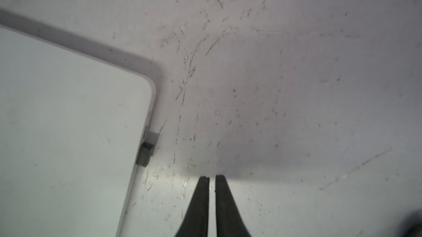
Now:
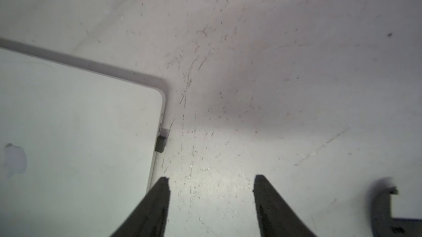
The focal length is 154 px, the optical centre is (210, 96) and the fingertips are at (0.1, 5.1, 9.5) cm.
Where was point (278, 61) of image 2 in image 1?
[316, 54]
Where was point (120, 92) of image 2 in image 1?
[87, 76]
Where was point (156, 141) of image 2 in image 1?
[138, 150]
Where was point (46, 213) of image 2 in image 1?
out of view
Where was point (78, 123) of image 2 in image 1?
[19, 117]
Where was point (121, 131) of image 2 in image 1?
[86, 134]
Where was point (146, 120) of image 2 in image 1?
[126, 120]
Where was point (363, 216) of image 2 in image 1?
out of view
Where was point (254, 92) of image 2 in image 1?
[280, 93]
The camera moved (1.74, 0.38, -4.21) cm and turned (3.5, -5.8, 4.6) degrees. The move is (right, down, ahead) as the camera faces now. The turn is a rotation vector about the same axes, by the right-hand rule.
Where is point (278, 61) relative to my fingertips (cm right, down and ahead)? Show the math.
Match in image 1: (316, 54)
Lens distortion: small
With the camera's turn undone = (316, 54) rotated by (-3.5, 5.8, -4.6) degrees = (335, 52)
Shift in x = 335 − 278 = 57 px
Pixels from centre = 335 − 210 = 125 px
Depth = (focal length × move right − pixels from centre × move ahead) ÷ shift = (154 × 1.74 − 125 × (-4.21)) ÷ 57 = (267.96 − (-526.25)) ÷ 57 = 794.21 ÷ 57 = 13.9 cm
Right of the camera ≈ 6.1 cm
Down from the camera ≈ -3.0 cm
From the fingertips = (right, down, depth) − fingertips = (6.1, -3.0, 13.9) − (0.1, 5.1, 9.5) = (6.0, -8.1, 4.4) cm
Would closing now pinch that exact spot? no
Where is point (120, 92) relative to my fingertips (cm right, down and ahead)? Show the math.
Match in image 1: (87, 76)
Lens distortion: small
With the camera's turn undone = (87, 76) rotated by (-3.5, 5.8, -4.6) degrees = (110, 95)
Shift in x = 110 − 120 = -10 px
Pixels from centre = 110 − 210 = -100 px
Depth = (focal length × move right − pixels from centre × move ahead) ÷ shift = (154 × 1.74 − (-100) × (-4.21)) ÷ (-10) = (267.96 − 421) ÷ (-10) = -153.04 ÷ (-10) = 15.3 cm
Right of the camera = (x − centre x) × depth ÷ focal length = (120 − 210) × 15.3 ÷ 154 = -8.9 cm
Down from the camera = (y − centre y) × depth ÷ focal length = (92 − 96) × 15.3 ÷ 154 = -0.4 cm
From the fingertips = (right, down, depth) − fingertips = (-8.9, -0.4, 15.3) − (0.1, 5.1, 9.5) = (-9.0, -5.5, 5.8) cm
Would closing now pinch that exact spot? no
